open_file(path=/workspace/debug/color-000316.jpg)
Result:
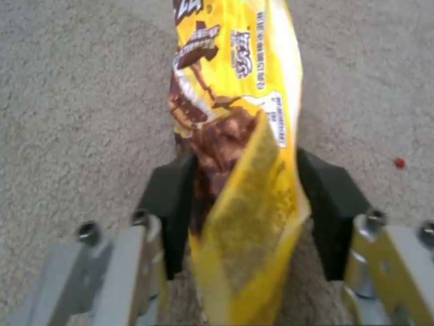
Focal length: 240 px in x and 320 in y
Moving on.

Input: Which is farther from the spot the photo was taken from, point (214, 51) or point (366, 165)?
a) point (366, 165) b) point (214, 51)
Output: a
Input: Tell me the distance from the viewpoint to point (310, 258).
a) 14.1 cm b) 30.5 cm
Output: a
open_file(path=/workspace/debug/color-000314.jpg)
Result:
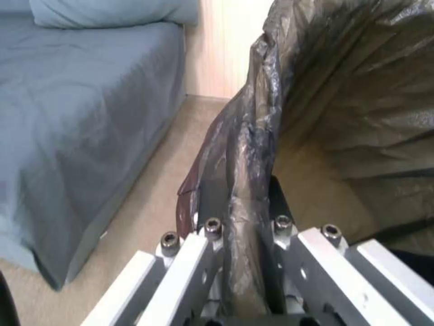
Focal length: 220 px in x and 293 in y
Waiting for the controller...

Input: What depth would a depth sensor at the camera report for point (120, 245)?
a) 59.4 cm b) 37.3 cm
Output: a
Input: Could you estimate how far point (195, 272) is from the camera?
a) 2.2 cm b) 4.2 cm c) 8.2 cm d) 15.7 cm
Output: c
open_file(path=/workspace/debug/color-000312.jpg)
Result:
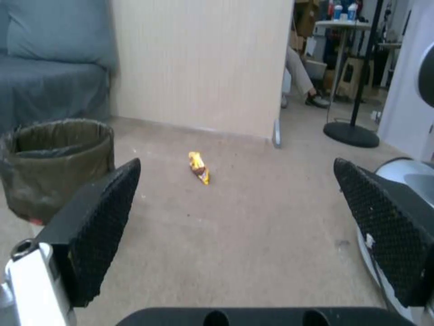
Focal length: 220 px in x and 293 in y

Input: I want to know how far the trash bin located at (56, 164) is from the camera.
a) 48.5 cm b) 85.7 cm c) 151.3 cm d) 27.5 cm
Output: a
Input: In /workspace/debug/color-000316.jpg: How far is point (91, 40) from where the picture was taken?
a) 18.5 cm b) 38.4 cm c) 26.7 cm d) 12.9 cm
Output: a
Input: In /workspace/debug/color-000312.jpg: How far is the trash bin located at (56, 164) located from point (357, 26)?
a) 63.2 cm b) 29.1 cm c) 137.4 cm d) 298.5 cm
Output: d
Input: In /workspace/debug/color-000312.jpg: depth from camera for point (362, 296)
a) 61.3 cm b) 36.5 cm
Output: a
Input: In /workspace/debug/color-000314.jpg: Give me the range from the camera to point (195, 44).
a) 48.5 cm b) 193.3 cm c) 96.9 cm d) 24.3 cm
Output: c
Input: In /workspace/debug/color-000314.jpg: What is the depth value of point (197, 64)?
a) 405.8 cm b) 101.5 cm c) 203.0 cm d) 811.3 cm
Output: b
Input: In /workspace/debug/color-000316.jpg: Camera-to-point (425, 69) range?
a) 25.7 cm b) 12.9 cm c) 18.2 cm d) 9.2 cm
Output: c
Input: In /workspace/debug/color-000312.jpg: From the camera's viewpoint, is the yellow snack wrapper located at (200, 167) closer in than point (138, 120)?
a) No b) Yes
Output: b
